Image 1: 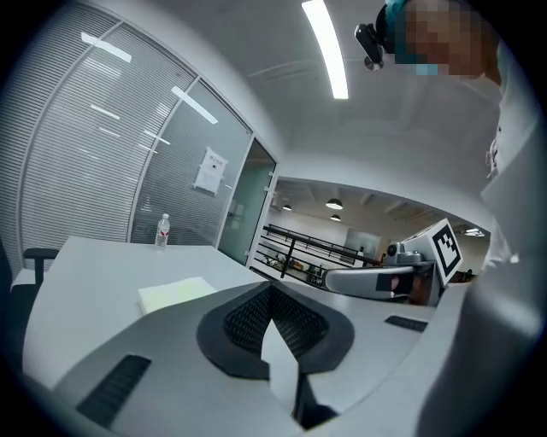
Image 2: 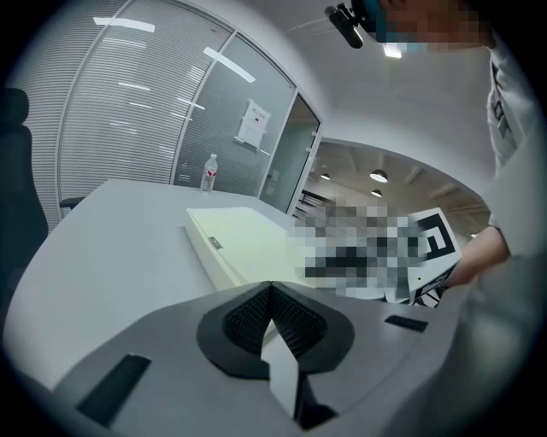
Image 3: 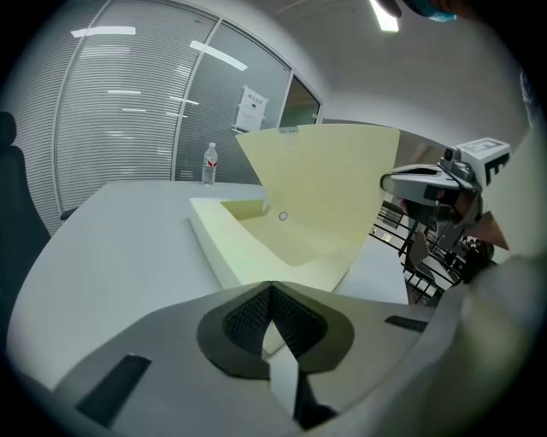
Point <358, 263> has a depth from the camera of 0.29 meters.
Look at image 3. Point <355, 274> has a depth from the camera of 0.25 meters.
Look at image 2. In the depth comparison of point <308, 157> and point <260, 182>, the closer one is point <260, 182>.
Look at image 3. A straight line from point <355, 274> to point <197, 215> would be 0.35 meters long.
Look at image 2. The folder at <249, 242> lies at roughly 0.25 meters from the camera.
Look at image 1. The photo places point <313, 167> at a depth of 2.36 meters.
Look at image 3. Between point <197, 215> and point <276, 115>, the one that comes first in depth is point <197, 215>.
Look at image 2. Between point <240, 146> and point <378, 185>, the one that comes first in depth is point <240, 146>.
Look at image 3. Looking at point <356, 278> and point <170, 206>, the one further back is point <170, 206>.
